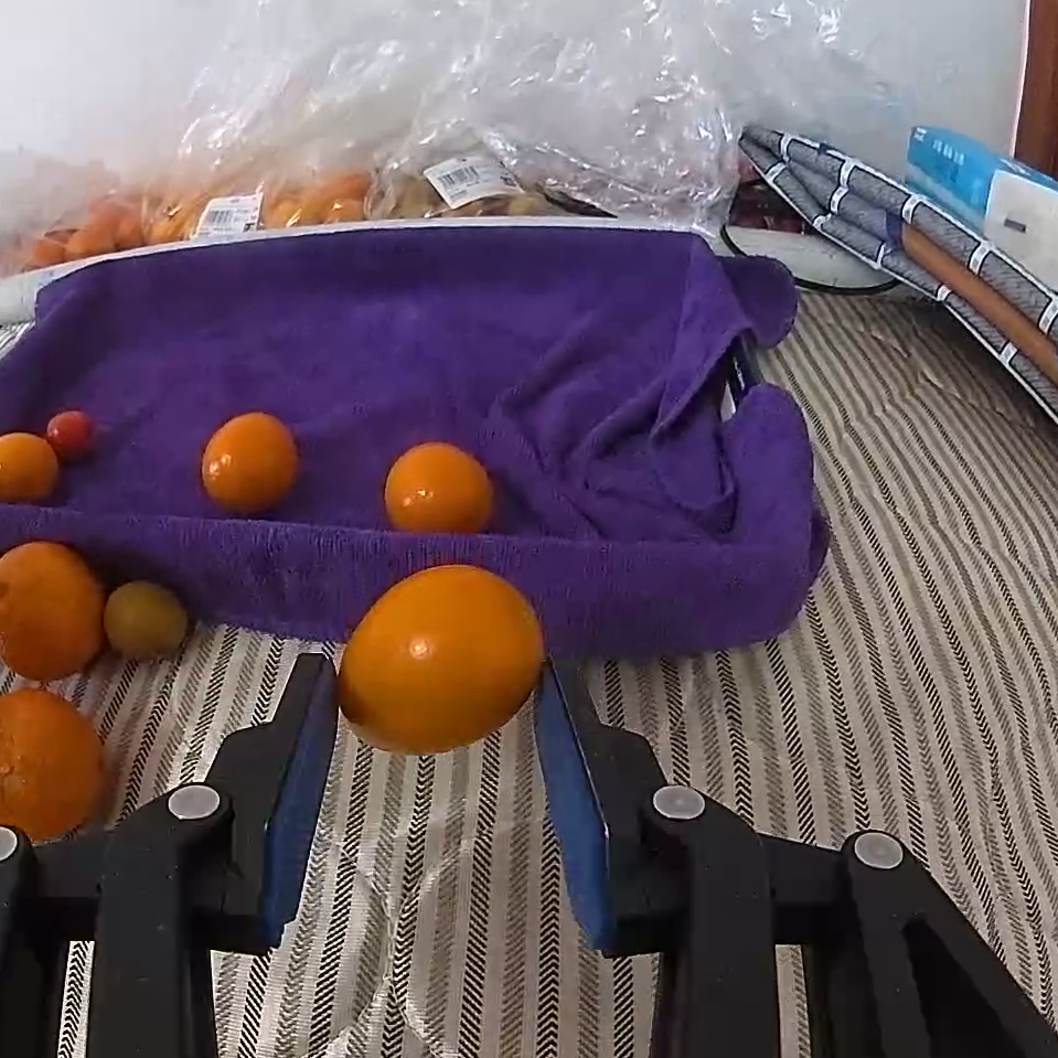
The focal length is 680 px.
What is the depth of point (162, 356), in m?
0.319
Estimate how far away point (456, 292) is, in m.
0.315
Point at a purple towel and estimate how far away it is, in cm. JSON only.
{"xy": [658, 564], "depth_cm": 15.4}
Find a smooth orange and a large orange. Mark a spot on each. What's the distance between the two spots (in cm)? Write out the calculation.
Smooth orange: at (444, 658), depth: about 10.8 cm
Large orange: at (45, 598), depth: about 17.1 cm
Offset in the image plane: about 11.3 cm
Depth offset = 17.1 - 10.8 = 6.3 cm
Total distance = sqrt(offset in the image plane^2 + depth offset^2) = sqrt(11.3^2 + 6.3^2) = 12.9 cm
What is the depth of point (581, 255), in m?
0.299
